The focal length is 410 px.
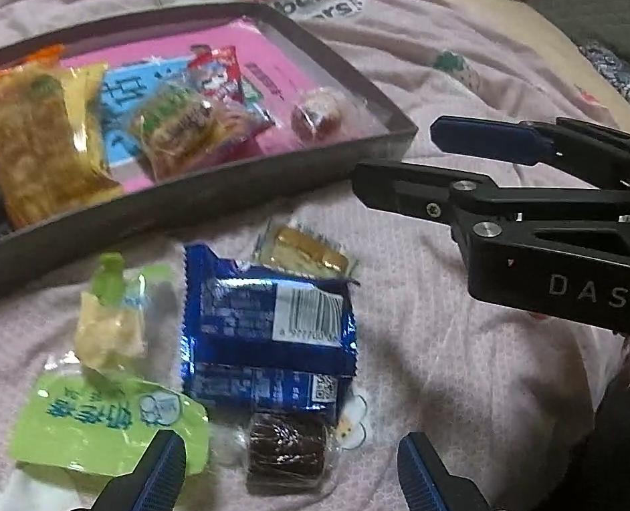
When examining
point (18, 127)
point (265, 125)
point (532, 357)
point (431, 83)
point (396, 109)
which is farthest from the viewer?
point (431, 83)

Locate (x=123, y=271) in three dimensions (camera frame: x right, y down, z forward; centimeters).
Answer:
(-8.6, 0.5, 17.3)

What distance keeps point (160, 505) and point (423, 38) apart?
0.460 meters

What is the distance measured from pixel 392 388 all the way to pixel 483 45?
0.486m

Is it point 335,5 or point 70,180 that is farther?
point 335,5

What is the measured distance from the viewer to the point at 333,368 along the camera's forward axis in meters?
0.153

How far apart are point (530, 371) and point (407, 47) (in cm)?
33.0

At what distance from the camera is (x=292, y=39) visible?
1.085 feet

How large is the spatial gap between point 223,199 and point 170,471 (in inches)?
5.50

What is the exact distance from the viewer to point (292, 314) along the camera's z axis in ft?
0.496

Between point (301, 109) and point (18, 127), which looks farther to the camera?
point (301, 109)

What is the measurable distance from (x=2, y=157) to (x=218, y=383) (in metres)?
0.140

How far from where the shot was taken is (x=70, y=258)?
6.61 inches

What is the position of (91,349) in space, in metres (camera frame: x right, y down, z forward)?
(-0.082, 0.032, 0.133)

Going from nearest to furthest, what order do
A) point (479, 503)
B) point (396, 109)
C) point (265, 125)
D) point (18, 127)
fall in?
point (479, 503)
point (18, 127)
point (265, 125)
point (396, 109)

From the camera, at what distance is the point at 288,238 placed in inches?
7.41

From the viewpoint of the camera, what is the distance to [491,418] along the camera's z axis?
0.566 feet

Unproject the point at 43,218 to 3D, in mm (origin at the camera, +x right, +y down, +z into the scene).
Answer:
(-119, -21, 154)

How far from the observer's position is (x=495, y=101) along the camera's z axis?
39.5 cm

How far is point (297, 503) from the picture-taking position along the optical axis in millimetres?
137

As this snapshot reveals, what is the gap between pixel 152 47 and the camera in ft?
0.997

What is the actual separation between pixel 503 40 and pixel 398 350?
1.709 feet

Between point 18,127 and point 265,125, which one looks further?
point 265,125
